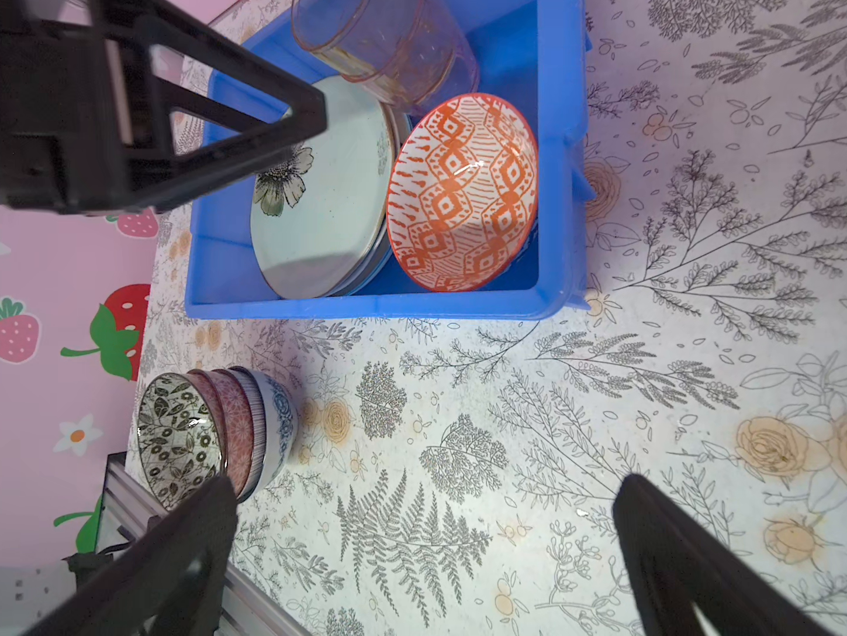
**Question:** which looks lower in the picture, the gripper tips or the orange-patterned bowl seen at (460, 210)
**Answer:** The gripper tips

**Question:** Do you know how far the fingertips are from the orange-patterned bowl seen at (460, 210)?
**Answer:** Approx. 224 millimetres

